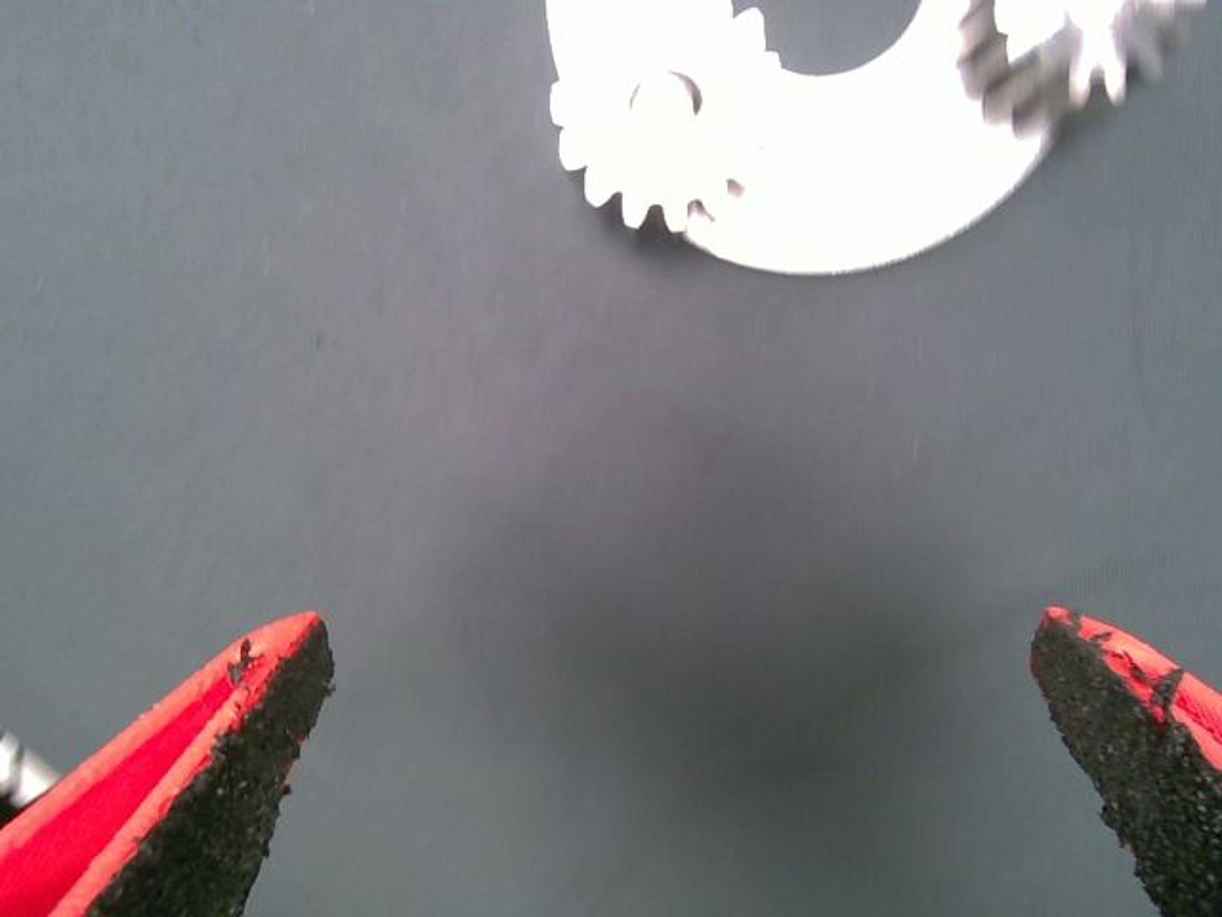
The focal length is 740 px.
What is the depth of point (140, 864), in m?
0.062
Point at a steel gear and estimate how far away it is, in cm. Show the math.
Pixel: (652, 115)
Opposite edges: (584, 187), (766, 50)
Span in the image = sqrt((766 - 584)^2 + (187 - 50)^2) = 228 px
Real span ≈ 5.5 cm
Distance from the camera = focal length * real span / span in the image = 740 * 5.5 / 228 = 17.9 cm
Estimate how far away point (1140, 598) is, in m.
0.207
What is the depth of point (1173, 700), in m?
0.075
